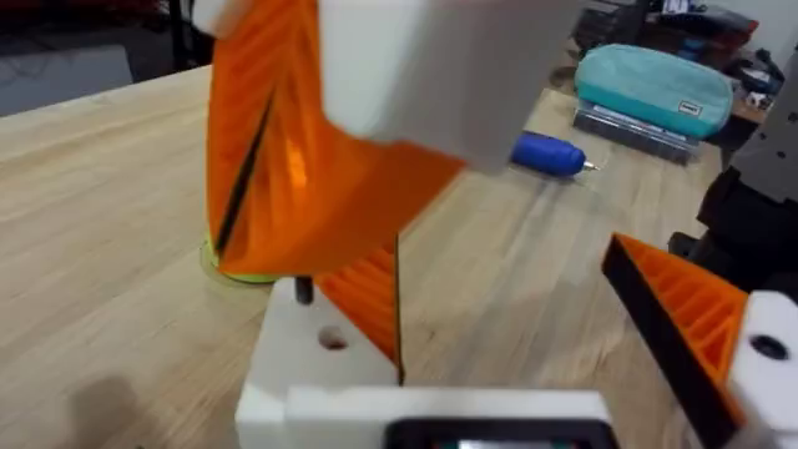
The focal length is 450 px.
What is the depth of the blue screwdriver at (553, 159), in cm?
58.8
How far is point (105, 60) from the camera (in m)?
1.34
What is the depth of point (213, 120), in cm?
13.4
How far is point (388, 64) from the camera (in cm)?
7.2
